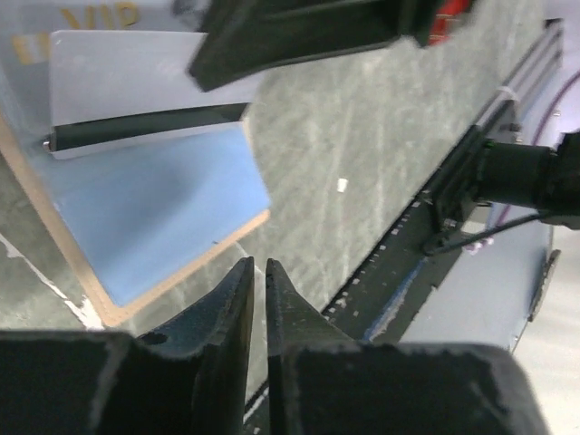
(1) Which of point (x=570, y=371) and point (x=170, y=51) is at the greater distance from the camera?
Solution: point (x=570, y=371)
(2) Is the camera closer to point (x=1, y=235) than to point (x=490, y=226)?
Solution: yes
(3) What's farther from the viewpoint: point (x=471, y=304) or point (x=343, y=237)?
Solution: point (x=471, y=304)
